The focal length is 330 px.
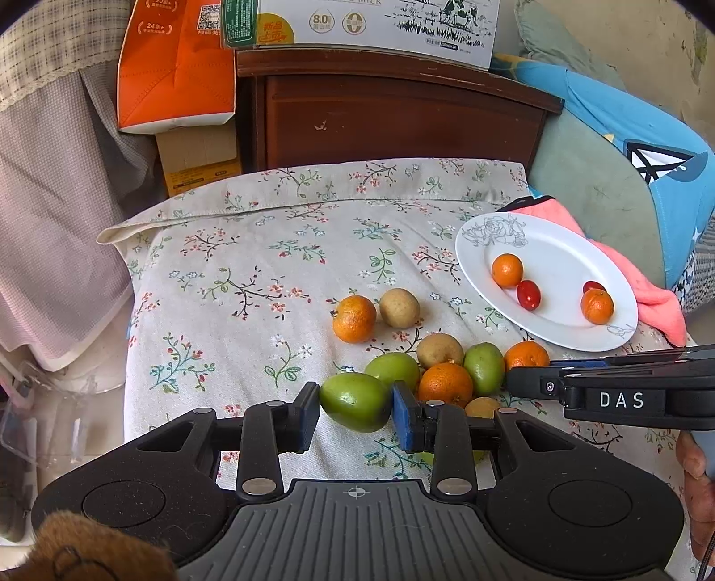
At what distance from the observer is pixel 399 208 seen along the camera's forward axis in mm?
369

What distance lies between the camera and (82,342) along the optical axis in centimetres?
39.6

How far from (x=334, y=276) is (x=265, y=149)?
20.5 centimetres

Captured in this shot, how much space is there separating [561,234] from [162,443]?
40.9cm

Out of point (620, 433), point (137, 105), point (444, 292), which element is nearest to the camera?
point (620, 433)

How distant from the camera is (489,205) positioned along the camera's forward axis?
0.424 metres

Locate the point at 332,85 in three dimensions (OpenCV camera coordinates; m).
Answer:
(-0.029, -0.251, 0.314)

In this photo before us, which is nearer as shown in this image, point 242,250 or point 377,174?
point 242,250

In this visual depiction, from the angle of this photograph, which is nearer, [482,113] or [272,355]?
[272,355]

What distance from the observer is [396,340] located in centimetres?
22.7

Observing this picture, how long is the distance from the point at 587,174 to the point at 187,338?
1.844ft

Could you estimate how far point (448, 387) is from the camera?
0.172 metres

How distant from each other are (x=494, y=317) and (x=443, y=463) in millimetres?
203

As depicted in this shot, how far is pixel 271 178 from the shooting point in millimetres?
341

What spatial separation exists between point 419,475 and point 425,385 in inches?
1.96

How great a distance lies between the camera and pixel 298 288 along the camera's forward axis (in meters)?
0.257

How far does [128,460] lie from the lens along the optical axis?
59 millimetres

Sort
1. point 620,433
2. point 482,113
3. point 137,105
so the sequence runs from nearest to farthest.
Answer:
point 620,433 < point 137,105 < point 482,113

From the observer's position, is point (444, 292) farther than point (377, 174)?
No

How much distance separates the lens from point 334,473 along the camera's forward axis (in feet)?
0.519

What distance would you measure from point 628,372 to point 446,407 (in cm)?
7.3

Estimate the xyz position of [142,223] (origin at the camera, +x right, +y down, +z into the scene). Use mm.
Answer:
(-228, -90, 292)

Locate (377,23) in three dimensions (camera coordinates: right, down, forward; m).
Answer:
(0.024, -0.357, 0.304)
